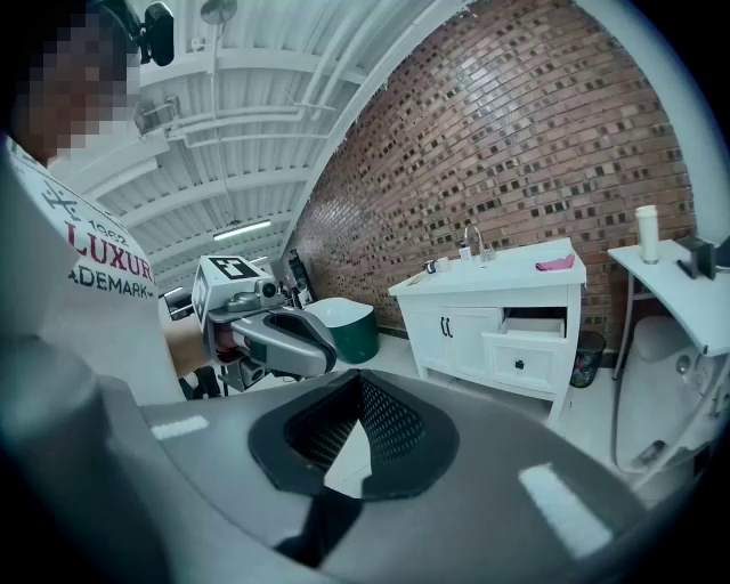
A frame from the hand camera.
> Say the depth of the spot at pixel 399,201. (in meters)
About 1.512 meters from the camera.
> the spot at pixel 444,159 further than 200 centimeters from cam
no
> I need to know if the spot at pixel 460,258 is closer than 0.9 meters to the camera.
no
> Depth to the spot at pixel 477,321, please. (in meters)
I'd say 0.754 meters.
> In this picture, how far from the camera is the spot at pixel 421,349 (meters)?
Looks like 1.125 meters.
